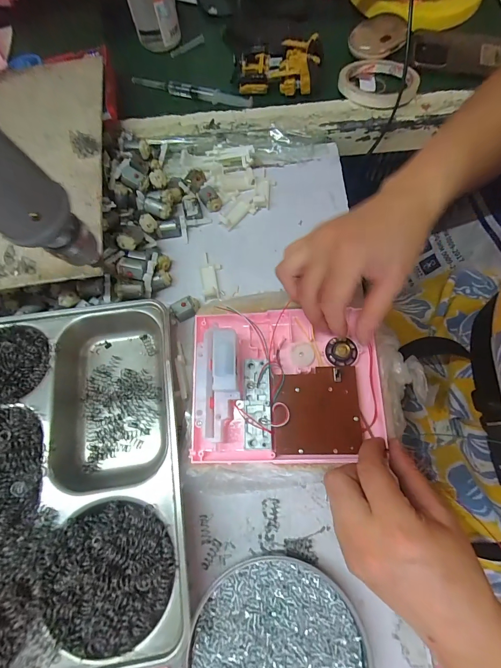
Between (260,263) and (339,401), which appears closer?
(339,401)

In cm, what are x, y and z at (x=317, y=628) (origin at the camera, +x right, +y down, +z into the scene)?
(5.1, 22.6, 24.6)

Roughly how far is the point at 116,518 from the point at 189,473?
6.2 cm

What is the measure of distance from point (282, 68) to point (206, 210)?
221 millimetres

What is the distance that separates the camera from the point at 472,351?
29.3 cm

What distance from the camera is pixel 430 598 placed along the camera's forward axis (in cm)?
19.5

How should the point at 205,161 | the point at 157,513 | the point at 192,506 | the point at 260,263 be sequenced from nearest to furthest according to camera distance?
the point at 157,513 < the point at 192,506 < the point at 260,263 < the point at 205,161

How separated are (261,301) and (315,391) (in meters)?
0.098

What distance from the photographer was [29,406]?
0.281 meters

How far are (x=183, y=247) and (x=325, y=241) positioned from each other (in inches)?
7.42

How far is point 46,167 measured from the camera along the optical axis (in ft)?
1.038

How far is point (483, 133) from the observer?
275mm

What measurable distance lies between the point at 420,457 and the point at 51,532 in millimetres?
359

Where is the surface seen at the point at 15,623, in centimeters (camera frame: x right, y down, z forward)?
(-15.7, 19.4, 21.4)

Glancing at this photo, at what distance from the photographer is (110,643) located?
222 millimetres

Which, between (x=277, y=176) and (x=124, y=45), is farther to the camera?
(x=124, y=45)

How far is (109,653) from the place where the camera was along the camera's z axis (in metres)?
0.222

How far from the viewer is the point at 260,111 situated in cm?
40.9

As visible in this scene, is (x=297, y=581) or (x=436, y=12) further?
(x=436, y=12)

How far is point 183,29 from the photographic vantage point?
1.632 feet

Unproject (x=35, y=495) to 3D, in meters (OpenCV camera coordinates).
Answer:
(-0.168, 0.126, 0.251)

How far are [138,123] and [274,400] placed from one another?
0.393 m

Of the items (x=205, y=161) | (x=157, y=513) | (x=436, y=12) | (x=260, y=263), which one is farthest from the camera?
(x=436, y=12)
